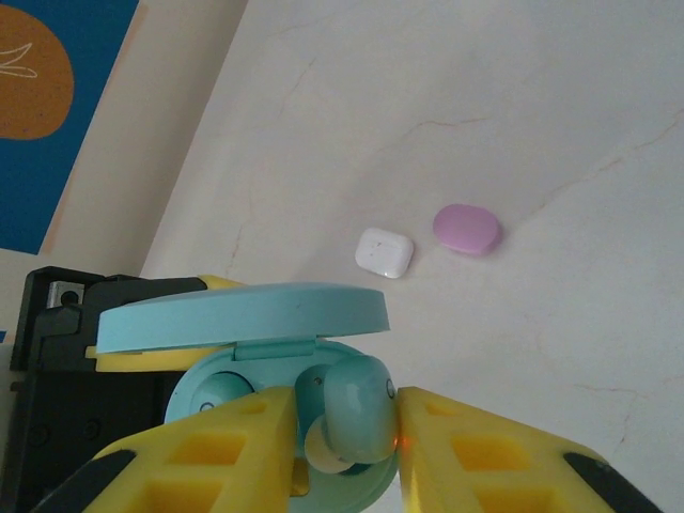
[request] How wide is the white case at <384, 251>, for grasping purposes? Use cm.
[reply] about 5.6 cm
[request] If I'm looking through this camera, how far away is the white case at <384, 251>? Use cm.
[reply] about 41.8 cm
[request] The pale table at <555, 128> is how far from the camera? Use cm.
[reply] about 37.2 cm
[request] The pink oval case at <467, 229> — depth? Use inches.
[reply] about 14.6 in
